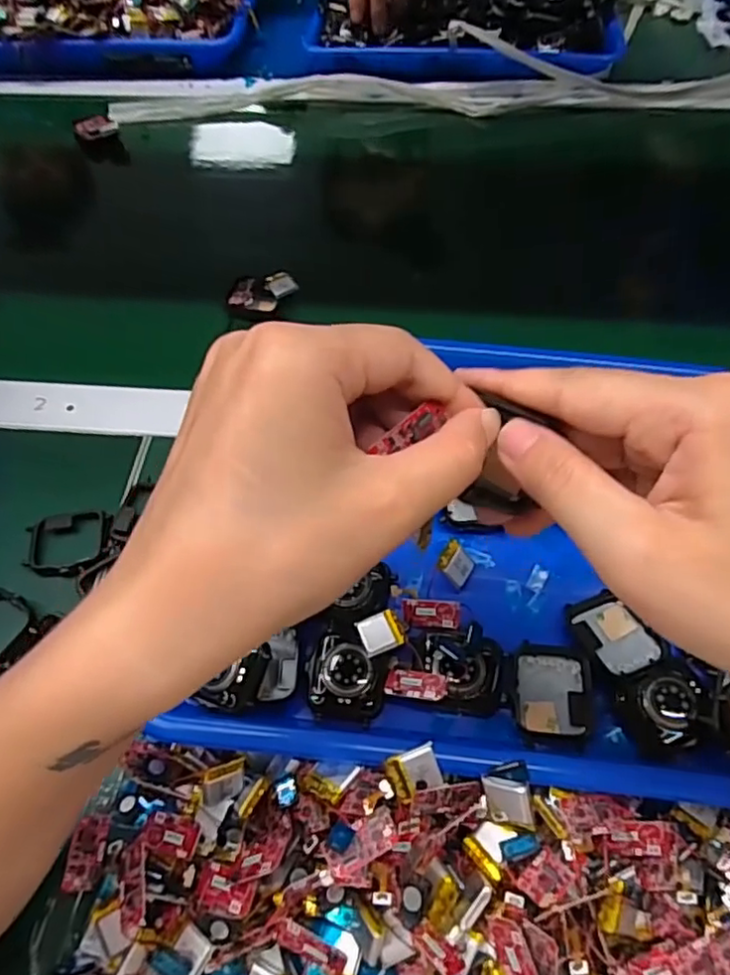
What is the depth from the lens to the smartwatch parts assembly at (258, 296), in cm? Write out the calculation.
Edge pixels: (226, 302), (298, 290)
Actual size parallel to the image plane ~ 5.4 cm
Apparent size = sqrt((298 - 226)**2 + (302 - 290)**2) = 73 px
Focal length ~ 640 px
Depth = focal length * actual size / apparent size = 640 * 5.4 / 73 = 47.3 cm
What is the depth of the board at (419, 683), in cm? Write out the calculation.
Edge pixels: (385, 681), (447, 690)
Actual size parallel to the image plane ~ 2.9 cm
Apparent size = sqrt((447 - 385)**2 + (690 - 681)**2) = 63 px
Depth = focal length * actual size / apparent size = 640 * 2.9 / 63 = 29.5 cm
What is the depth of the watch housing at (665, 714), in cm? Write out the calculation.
Edge pixels: (615, 708), (715, 708)
Actual size parallel to the image plane ~ 4.6 cm
Apparent size = 715 - 615 = 100 px
Depth = focal length * actual size / apparent size = 640 * 4.6 / 100 = 29.4 cm
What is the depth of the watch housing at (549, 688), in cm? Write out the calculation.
Edge pixels: (545, 646), (545, 742)
Actual size parallel to the image plane ~ 4.4 cm
Apparent size = 742 - 646 = 96 px
Depth = focal length * actual size / apparent size = 640 * 4.4 / 96 = 29.3 cm
